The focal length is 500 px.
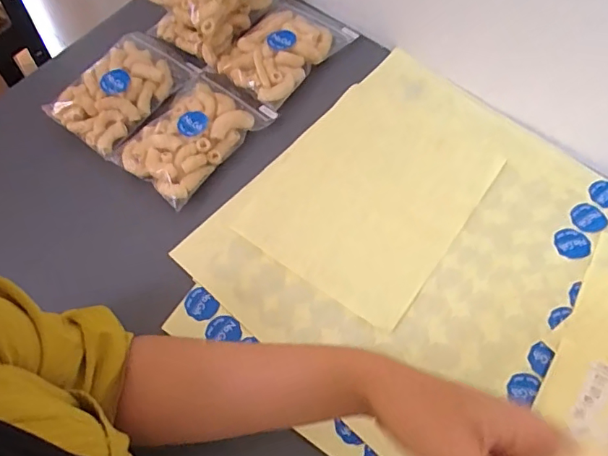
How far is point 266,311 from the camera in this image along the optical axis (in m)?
0.41

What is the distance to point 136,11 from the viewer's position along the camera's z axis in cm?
54.1

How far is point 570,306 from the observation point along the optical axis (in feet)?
1.39

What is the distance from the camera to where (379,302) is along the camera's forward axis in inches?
16.41

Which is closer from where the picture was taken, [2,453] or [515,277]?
[2,453]

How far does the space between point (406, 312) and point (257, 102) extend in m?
0.25

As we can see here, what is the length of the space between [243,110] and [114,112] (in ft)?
0.41

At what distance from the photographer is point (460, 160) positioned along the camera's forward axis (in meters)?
0.49

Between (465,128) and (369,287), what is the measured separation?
0.20 meters

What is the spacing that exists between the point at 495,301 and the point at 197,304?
0.25 metres

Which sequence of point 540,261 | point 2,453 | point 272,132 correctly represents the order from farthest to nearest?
point 272,132, point 540,261, point 2,453

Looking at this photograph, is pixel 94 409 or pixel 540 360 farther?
pixel 540 360

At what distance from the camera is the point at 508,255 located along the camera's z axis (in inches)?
17.52

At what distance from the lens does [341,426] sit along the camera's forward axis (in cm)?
37.1

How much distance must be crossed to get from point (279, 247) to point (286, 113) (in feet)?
0.47

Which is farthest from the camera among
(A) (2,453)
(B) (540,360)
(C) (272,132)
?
(C) (272,132)

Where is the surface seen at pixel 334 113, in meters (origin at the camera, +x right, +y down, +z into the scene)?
(0.029, -0.116, 0.510)

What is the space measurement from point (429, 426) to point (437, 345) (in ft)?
0.49

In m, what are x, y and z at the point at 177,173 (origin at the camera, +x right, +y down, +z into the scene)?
(-0.117, -0.051, 0.450)

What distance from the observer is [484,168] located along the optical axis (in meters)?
0.48

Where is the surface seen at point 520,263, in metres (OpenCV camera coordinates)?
(0.182, 0.030, 0.442)

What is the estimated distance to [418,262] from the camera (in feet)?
1.44
